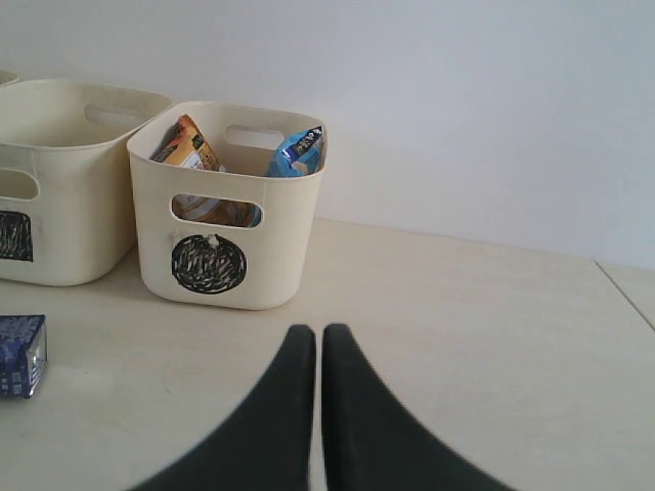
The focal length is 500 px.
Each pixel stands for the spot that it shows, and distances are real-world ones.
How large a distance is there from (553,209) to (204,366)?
49.7 cm

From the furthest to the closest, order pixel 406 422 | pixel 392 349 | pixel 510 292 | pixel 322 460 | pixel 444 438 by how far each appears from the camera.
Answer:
pixel 510 292 → pixel 392 349 → pixel 444 438 → pixel 322 460 → pixel 406 422

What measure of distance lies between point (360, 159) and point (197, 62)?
0.237 metres

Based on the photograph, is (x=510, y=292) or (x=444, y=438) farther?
(x=510, y=292)

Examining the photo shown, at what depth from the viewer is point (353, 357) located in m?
0.098

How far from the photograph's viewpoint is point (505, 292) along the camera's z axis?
1.921ft

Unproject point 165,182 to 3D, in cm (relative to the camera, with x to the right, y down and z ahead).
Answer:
(-13.2, -3.4, 41.8)

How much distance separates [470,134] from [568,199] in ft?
0.527

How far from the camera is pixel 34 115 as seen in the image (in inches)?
23.81

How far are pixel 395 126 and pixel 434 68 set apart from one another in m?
0.083

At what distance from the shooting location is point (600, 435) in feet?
1.313

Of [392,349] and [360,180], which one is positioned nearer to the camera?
[392,349]

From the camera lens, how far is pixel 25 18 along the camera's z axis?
2.034 ft

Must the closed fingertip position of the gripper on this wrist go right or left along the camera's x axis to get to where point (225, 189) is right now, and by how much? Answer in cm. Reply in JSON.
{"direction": "left", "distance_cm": 8.2}

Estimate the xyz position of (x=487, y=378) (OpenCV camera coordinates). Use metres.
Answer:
(0.142, 0.135, 0.443)

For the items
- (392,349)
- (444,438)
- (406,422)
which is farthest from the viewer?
(392,349)

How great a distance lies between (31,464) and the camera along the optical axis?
1.029 feet

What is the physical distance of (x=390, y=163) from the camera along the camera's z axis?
2.175ft

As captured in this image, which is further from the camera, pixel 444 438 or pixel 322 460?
pixel 444 438

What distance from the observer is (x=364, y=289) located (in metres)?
0.550

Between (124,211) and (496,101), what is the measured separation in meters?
0.444

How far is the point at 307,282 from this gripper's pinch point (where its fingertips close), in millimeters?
429

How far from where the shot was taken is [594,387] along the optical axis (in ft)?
1.484

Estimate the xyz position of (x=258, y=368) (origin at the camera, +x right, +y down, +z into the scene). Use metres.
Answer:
(-0.055, 0.119, 0.417)

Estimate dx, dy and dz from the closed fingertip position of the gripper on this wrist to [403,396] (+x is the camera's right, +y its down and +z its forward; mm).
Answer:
(64, 108, 290)

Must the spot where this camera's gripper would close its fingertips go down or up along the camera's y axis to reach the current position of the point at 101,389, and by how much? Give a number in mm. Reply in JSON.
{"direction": "down", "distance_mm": 90}

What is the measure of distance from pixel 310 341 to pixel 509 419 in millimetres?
354
